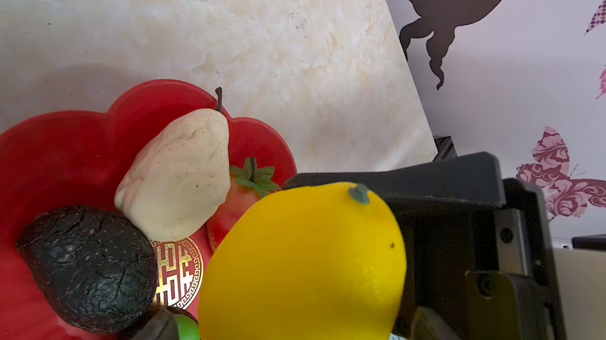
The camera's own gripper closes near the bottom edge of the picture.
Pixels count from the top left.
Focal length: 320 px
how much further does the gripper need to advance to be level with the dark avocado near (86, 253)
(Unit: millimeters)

Approximately 66 millimeters.

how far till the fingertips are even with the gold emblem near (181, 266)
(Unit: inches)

About 4.9 inches, forward only.

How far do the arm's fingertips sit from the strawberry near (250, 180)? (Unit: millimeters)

The fingertips are 162 millimeters from the strawberry near (250, 180).

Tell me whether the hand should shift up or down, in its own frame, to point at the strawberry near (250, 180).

To aim directly at the strawberry near (250, 180), the end effector must shift, in its own frame, down.

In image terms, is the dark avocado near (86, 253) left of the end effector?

yes

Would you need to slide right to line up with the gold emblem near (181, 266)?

no

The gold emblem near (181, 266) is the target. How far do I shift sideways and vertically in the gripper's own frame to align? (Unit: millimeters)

Aligning the claw with the gold emblem near (181, 266) in the gripper's frame takes 87 millimeters to the left and 103 millimeters down.

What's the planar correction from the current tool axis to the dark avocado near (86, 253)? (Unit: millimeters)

To line the gripper up with the dark avocado near (86, 253) in its own frame, it should move 109 millimeters to the left and 34 millimeters down.

